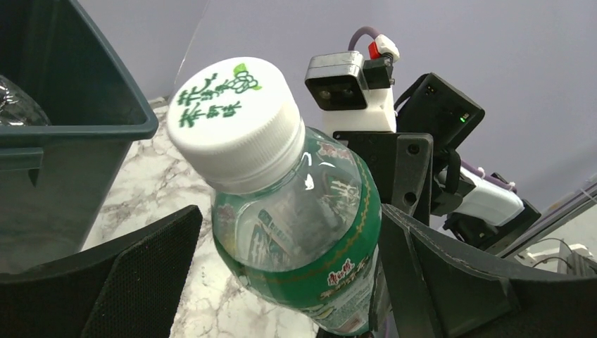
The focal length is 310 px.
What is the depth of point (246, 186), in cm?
7.6
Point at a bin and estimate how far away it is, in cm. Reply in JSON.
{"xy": [63, 158], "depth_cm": 25.2}
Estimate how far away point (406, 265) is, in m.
0.108
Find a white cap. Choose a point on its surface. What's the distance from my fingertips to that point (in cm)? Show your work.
Where the fingertips would meet: at (286, 211), depth ≈ 14.9 cm
White cap: at (235, 126), depth ≈ 6.3 cm
Forward = object depth - fingertip depth = 6.3 - 14.9 = -8.6 cm
Right of the fingertips ≈ -0.6 cm
Down from the fingertips ≈ -2.8 cm
Straight-line distance = √(forward² + right² + down²) = √((-8.6)² + (-0.6)² + (-2.8)²) = 9.1 cm
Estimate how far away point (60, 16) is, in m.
0.389
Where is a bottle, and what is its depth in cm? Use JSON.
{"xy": [297, 204], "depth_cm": 8.7}
